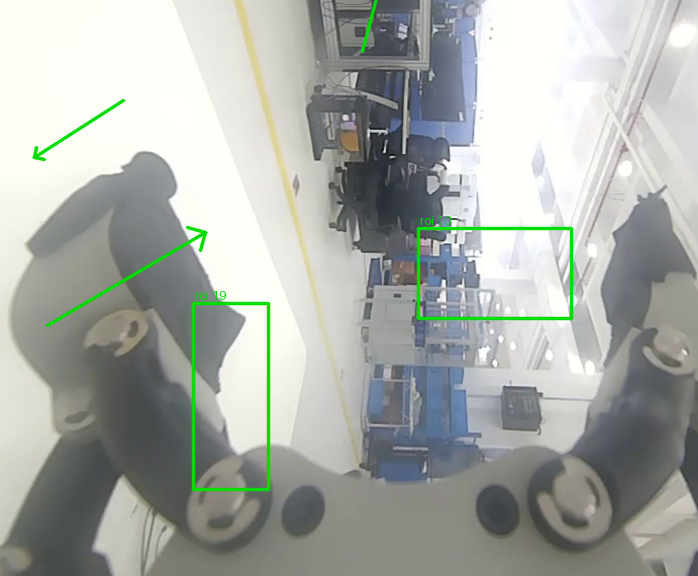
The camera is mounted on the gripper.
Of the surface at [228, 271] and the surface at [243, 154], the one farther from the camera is the surface at [243, 154].
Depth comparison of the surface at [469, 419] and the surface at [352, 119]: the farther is the surface at [469, 419].
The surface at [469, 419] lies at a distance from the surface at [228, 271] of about 19.9 feet.
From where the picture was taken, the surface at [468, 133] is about 12.1 feet away.
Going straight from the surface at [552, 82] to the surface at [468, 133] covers 12.8 feet.
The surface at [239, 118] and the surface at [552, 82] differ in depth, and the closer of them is the surface at [239, 118].
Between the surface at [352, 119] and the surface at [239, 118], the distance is 4.6 feet.
